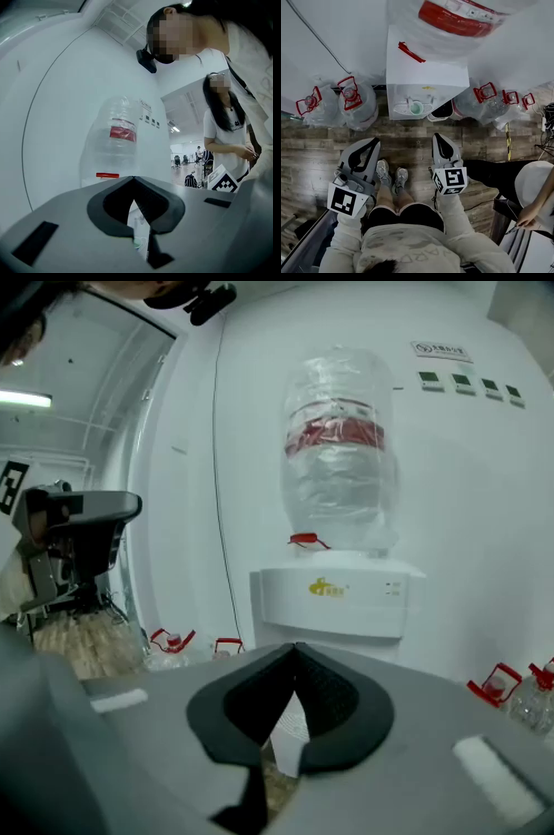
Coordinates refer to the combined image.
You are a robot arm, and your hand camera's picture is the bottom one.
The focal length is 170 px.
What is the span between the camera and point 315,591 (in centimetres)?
26.4

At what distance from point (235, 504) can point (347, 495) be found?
515mm

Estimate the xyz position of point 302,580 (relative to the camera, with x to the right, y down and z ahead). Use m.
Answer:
(0.043, 0.038, 0.273)

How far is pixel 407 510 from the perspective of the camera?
0.377 meters

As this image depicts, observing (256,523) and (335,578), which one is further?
(256,523)

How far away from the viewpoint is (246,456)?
638 mm

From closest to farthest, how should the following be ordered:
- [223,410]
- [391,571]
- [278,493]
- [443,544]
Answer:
1. [391,571]
2. [443,544]
3. [278,493]
4. [223,410]

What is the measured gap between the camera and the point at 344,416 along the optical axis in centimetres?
24.1

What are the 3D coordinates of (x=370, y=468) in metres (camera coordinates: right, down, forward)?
(0.164, -0.163, 0.254)

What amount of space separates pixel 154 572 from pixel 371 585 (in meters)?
0.869

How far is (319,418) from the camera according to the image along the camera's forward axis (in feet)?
0.836

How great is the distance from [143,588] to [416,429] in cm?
119.6

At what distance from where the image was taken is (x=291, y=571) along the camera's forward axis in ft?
0.928

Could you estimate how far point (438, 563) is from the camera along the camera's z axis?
1.146ft

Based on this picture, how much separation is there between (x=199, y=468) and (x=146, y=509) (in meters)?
0.328

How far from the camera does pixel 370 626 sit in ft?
0.748

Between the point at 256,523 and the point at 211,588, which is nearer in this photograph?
the point at 256,523
